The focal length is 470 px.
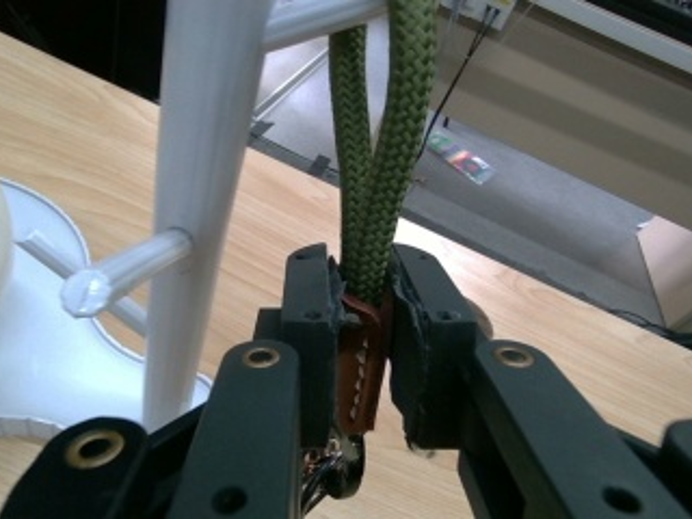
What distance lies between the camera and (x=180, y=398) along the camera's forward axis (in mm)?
174

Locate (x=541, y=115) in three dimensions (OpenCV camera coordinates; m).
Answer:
(0.485, -0.358, 1.191)

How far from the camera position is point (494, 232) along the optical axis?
154.7 centimetres

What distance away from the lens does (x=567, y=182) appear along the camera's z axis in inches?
77.58

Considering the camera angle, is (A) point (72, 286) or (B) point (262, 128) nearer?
(A) point (72, 286)

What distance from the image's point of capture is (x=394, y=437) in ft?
0.83

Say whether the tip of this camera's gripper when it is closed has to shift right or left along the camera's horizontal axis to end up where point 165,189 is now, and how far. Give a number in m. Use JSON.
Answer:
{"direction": "left", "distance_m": 0.046}

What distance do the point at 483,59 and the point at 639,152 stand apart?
445 mm

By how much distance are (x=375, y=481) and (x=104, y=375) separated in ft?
0.46

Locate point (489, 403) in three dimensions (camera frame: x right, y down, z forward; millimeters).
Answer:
(20, 20, 67)

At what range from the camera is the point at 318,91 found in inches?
71.46

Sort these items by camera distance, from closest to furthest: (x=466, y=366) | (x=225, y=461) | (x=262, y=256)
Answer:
(x=225, y=461) < (x=466, y=366) < (x=262, y=256)

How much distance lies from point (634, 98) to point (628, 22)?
22.5cm

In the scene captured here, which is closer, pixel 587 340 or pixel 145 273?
pixel 145 273

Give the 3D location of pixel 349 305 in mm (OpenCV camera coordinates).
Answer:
(1, 9, 93)

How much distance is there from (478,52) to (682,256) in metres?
1.00

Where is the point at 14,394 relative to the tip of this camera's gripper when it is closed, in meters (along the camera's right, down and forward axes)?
(-0.144, 0.051, 0.079)

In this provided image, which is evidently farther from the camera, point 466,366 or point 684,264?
point 684,264

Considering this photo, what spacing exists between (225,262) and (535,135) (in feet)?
3.71

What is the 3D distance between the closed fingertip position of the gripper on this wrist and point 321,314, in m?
0.04

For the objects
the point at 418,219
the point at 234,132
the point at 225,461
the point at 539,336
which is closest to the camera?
the point at 225,461

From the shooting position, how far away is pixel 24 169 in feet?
0.97

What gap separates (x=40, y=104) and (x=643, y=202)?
135.9 centimetres

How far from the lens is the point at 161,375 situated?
161 mm

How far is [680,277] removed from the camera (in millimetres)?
1538

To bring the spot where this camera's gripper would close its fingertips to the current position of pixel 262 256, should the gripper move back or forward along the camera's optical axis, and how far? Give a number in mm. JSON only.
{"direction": "forward", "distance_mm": 200}

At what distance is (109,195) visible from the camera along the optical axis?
0.30 metres
